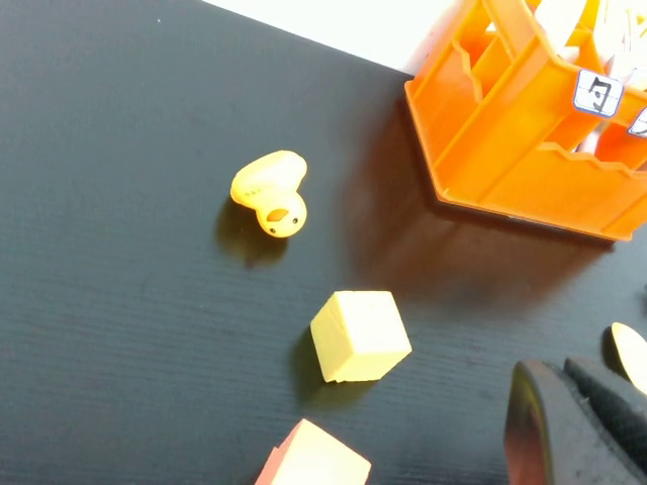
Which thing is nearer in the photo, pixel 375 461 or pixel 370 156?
pixel 375 461

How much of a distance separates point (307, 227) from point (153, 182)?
10.0 centimetres

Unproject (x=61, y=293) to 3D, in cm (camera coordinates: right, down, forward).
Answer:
(-12.5, 2.1, 29.8)

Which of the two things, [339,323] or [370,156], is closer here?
[339,323]

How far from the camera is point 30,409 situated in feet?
0.850

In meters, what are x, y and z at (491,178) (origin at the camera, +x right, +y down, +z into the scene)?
(0.127, -0.054, 0.454)

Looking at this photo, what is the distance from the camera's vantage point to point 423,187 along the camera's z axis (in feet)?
1.567

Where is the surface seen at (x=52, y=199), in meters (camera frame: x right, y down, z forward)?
(-0.143, -0.028, 0.329)

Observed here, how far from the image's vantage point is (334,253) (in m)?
0.393

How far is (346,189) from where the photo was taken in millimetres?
438

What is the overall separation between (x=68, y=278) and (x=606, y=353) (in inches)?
14.27

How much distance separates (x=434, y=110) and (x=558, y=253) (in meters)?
0.154

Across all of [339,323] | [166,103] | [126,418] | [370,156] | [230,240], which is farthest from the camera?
[370,156]

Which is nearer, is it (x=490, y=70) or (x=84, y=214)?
(x=84, y=214)

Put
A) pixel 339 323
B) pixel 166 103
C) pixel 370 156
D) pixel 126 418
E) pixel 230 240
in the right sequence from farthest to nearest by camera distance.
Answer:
pixel 370 156 > pixel 166 103 > pixel 230 240 > pixel 339 323 > pixel 126 418

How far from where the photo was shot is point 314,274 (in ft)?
1.226

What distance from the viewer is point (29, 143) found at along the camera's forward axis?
1.136ft

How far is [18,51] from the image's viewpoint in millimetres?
388

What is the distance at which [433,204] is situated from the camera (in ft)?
1.542

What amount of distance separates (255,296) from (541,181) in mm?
246

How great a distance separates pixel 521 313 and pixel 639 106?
16.0cm

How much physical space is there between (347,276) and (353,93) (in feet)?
0.674

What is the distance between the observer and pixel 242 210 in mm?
381
